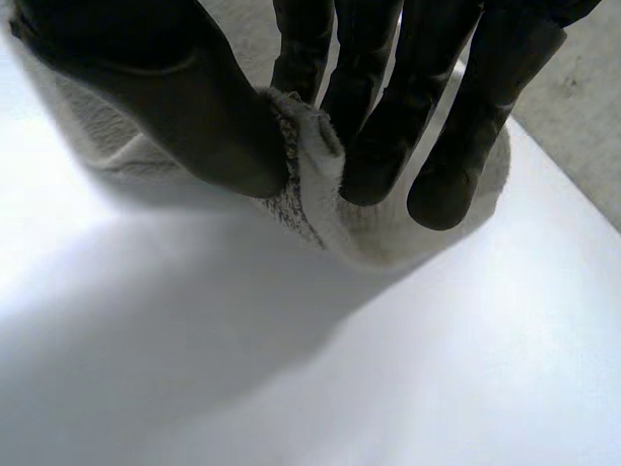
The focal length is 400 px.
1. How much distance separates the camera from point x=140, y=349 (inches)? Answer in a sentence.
Point x=140, y=349 has a depth from the camera of 5.5 inches.
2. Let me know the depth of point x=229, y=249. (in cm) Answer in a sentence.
The depth of point x=229, y=249 is 18.1 centimetres.
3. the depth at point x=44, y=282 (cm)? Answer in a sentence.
The estimated depth of point x=44, y=282 from the camera is 13.6 centimetres.
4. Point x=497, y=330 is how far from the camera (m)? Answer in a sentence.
From the lens, point x=497, y=330 is about 0.251 metres away.
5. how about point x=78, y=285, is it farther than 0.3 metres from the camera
no
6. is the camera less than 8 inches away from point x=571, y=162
no
